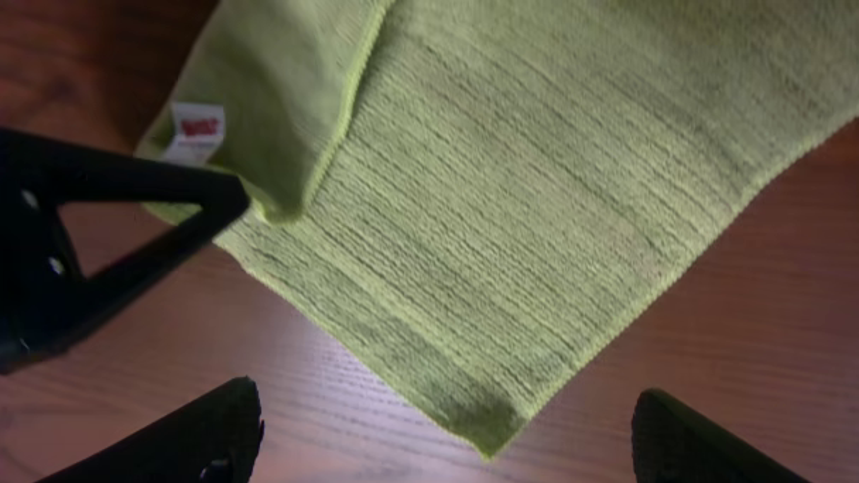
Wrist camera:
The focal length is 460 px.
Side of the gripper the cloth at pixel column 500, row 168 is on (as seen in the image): right
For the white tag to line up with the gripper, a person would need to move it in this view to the right.
